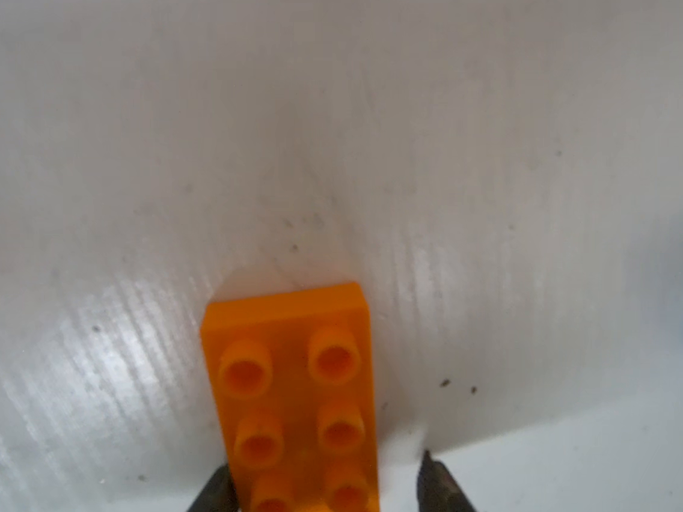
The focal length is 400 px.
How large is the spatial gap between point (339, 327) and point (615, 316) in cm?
7.3

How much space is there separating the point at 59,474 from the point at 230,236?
6.7 centimetres

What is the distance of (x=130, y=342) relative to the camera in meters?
0.08

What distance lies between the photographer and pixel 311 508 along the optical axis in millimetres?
88

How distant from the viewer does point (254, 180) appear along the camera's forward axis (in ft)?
0.25

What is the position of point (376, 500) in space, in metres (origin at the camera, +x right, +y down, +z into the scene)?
(0.008, 0.051, 0.090)

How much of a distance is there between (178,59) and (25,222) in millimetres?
39

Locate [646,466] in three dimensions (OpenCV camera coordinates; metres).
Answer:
(0.090, 0.059, 0.125)

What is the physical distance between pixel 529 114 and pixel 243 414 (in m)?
0.08

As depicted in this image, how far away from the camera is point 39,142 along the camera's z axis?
66 millimetres

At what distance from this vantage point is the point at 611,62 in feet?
0.27

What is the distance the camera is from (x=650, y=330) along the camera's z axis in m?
0.11

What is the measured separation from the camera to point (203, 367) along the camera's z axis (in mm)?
87

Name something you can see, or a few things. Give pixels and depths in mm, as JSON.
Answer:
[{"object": "orange plate", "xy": [291, 357], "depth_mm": 78}]

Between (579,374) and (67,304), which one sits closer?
(67,304)

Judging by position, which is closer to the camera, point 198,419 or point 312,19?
point 312,19

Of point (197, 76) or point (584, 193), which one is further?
point (584, 193)

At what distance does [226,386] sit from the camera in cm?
7.5
